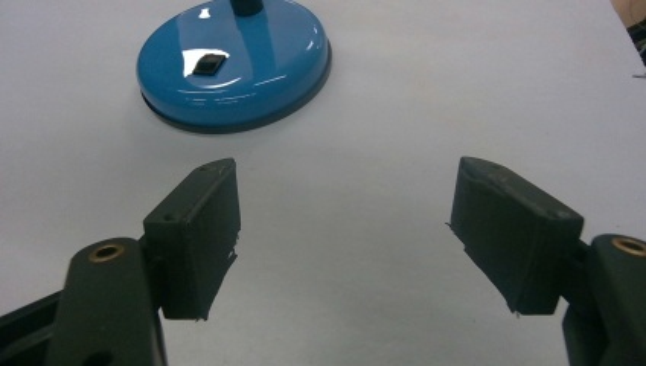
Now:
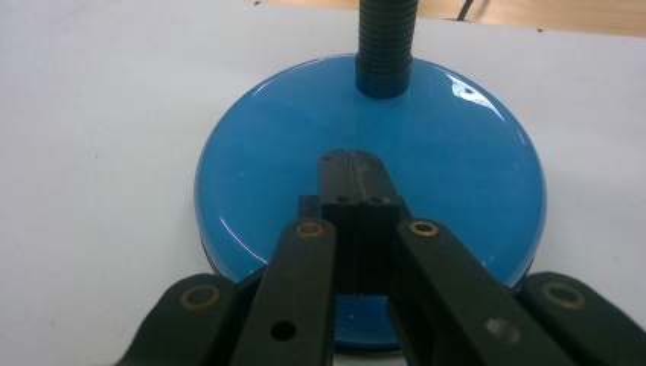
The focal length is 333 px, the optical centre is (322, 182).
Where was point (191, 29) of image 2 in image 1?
out of view
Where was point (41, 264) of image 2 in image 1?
[50, 118]
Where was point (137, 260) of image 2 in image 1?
[106, 111]
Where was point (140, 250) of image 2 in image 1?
[108, 107]
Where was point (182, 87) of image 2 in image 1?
[133, 30]
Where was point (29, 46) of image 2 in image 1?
[22, 14]
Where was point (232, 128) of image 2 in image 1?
[157, 36]
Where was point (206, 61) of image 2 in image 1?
[149, 14]
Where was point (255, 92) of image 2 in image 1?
[172, 18]
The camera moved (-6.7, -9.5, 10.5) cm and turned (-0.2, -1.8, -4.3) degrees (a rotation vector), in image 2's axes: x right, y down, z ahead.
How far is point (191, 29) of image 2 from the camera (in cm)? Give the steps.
Match in image 1: out of view, so can't triangulate
Estimated depth ≈ 23.8 cm
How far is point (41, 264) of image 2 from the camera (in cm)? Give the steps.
Match in image 1: (50, 118)
Lens distortion: small
Corrected for the turn = (50, 118) rotated by (0.2, 1.8, 4.3) degrees = (72, 99)
Disparity in y = 99 − 264 = -165 px
Pixels from centre = 99 − 182 = -83 px
Depth = (focal length × move down − pixels from centre × move ahead) / disparity = (333 × (-9.5) − (-83) × 10.5) / (-165) = (-3163.5 − (-871.5)) / (-165) = -2292 / (-165) = 13.9 cm
